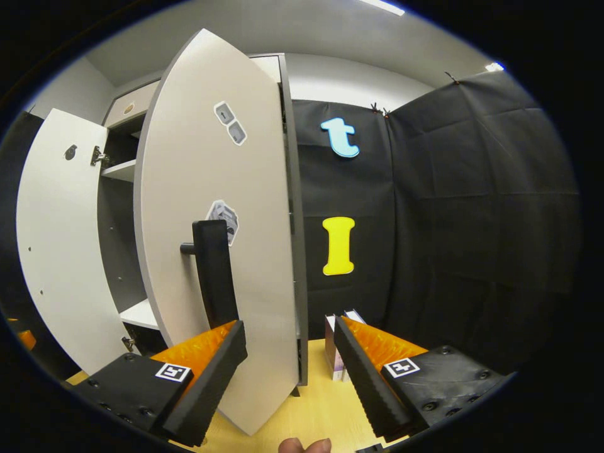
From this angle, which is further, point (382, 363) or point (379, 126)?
point (379, 126)

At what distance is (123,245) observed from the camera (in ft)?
1.39

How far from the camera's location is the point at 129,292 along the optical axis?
1.332ft

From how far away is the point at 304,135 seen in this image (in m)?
0.96

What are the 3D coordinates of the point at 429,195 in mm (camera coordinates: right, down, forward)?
(644, -179, 863)

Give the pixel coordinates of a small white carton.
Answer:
(330,348)

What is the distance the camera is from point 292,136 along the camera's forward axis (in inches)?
13.24

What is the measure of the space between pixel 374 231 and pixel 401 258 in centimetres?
25.0

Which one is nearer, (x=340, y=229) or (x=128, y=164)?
(x=128, y=164)

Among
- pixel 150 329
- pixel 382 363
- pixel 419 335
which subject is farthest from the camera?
pixel 419 335

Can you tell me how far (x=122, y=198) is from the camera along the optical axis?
426 mm

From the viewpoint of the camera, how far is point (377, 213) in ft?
3.52

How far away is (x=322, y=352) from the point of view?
665 millimetres

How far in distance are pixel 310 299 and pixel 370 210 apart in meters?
0.64

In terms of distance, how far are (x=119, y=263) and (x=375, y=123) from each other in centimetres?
147.6

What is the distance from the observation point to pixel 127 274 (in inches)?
16.47

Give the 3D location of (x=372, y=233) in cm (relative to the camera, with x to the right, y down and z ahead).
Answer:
(39.4, 4.4, 107.4)

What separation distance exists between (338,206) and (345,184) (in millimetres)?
138
